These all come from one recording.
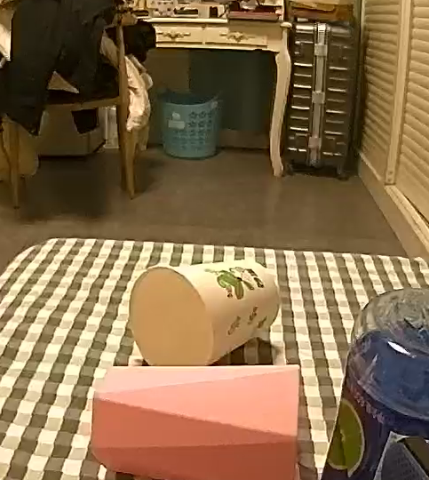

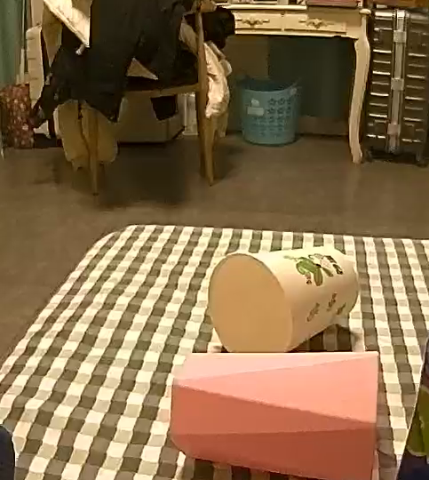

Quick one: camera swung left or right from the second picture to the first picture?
Right
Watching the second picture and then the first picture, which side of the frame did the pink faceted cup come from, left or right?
Right
